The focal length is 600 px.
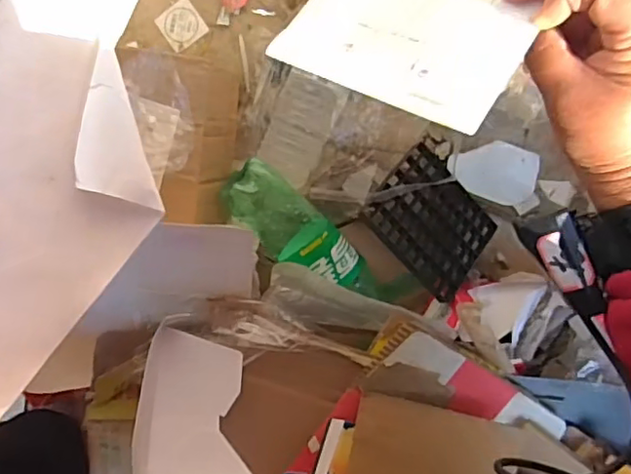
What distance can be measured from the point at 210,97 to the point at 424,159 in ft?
0.78

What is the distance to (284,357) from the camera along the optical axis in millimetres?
593

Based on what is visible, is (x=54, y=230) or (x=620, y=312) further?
(x=620, y=312)

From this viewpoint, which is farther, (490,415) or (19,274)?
(490,415)

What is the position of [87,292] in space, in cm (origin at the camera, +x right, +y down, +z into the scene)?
(-12.3, 2.9, 32.1)

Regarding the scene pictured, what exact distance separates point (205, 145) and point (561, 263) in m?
0.33

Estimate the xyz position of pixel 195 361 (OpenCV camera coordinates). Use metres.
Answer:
(-0.110, 0.113, 0.553)

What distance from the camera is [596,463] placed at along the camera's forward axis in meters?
0.59

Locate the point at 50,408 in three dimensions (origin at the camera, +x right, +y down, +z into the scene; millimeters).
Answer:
(-283, 182, 641)

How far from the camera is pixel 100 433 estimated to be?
0.65 m

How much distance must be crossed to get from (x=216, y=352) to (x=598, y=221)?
35.1 centimetres

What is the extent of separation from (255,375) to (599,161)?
0.38 m

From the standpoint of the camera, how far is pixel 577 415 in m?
0.63

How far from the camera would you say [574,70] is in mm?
318

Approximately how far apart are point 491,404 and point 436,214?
194 millimetres

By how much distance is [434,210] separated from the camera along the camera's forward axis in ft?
2.09

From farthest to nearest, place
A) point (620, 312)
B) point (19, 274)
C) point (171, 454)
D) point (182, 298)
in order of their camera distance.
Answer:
point (182, 298) > point (171, 454) > point (620, 312) > point (19, 274)

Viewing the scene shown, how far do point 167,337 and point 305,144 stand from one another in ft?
0.80

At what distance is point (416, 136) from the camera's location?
67.5 cm

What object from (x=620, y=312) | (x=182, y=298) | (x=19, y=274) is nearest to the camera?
(x=19, y=274)

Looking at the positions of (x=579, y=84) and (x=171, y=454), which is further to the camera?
(x=171, y=454)

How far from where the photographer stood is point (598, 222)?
1.166ft

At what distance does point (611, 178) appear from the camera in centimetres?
33.5
